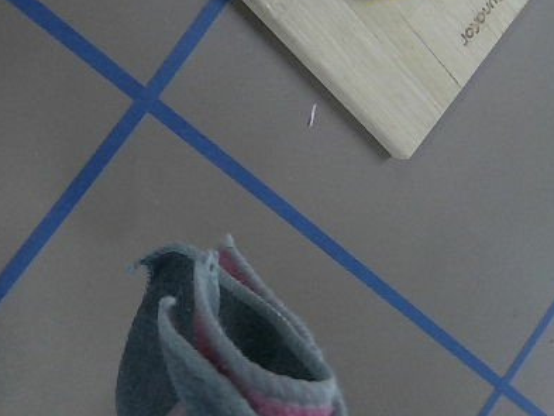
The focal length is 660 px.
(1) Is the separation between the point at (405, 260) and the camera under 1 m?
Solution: yes
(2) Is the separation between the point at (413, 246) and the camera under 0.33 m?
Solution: no
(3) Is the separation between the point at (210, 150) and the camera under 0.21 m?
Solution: no
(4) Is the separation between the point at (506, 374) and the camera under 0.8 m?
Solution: yes
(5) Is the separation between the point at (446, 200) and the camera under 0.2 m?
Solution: no
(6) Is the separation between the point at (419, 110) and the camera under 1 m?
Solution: yes
